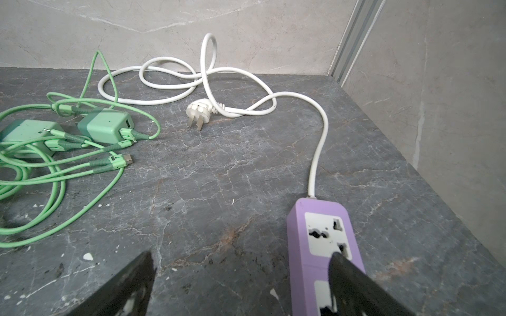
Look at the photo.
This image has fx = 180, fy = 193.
[request] Which side would I find the purple power strip on relative to my fingers, left or right?
[reply] right
[request] Is the prong @ (201, 117) on the left or right of the gripper as seen in the photo?
[reply] left
[request] How much up-down offset separates the purple power strip from the TCP's approach line in the tool frame, in centimeters? A rough figure will do. Write numbers in words.
[reply] four centimetres down
[request] What forward distance along the gripper's axis separates the fingertips from the purple power strip, in centimeters? A rough figure will do. Write numbers in words.
[reply] two centimetres
[request] what's the forward distance to the prong @ (201, 117) from the fingertips along the gripper's axis
Use centimeters. A rough figure will do. Write numbers in words.
[reply] nineteen centimetres
